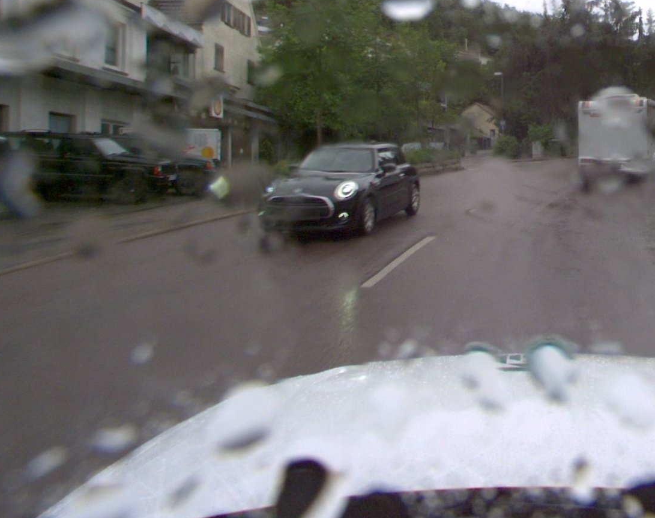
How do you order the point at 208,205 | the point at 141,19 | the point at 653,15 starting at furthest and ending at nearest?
the point at 653,15 → the point at 141,19 → the point at 208,205

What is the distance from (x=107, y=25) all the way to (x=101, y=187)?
30.5 ft

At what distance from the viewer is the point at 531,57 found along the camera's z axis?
53321mm

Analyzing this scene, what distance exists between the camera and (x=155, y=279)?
24.3 feet

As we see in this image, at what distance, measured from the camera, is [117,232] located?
10468 mm

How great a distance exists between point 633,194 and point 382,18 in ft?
35.8

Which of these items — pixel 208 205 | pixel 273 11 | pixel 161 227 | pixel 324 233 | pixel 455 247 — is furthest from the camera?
pixel 273 11

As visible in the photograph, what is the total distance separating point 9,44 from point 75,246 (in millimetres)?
12344

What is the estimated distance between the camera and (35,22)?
20553 mm

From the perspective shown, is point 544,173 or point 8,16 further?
point 544,173

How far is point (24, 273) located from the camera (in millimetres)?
8041

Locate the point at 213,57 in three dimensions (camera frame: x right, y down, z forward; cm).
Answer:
(-614, -1109, 3450)

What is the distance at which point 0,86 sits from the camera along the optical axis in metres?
18.8

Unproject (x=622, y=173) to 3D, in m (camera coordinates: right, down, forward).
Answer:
(8.53, -2.22, 15.57)

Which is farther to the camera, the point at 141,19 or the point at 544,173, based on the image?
the point at 141,19

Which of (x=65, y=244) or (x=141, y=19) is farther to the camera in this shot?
(x=141, y=19)

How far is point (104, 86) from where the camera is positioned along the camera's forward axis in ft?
72.9

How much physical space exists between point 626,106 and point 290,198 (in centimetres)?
1141

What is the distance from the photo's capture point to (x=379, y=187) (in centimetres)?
966

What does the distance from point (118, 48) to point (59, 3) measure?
3.05 metres

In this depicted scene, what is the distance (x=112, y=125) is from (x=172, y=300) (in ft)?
62.5

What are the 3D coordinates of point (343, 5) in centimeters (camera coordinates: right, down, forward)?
(37, -723, 1673)

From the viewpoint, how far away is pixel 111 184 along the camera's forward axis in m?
16.6
